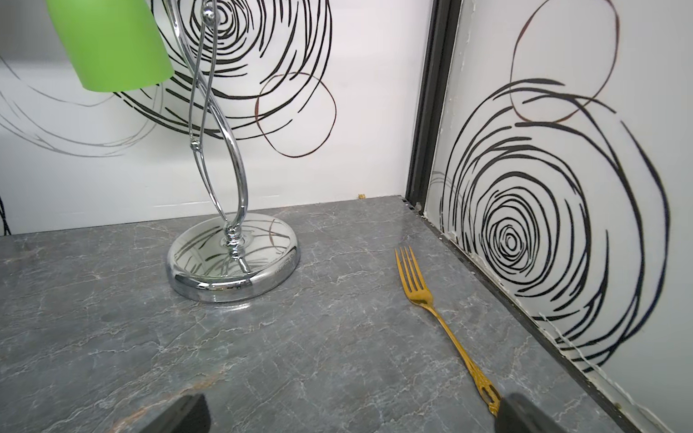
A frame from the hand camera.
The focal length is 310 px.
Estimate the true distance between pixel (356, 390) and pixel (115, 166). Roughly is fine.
438 mm

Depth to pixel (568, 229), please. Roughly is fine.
307 mm

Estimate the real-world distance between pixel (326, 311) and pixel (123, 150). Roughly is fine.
365 mm

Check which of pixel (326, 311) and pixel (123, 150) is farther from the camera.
Pixel (123, 150)

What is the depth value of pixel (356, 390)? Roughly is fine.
229 mm

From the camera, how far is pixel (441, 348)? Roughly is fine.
264 mm

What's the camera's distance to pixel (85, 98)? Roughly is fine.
407 mm

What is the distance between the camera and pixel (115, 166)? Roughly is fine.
442 mm

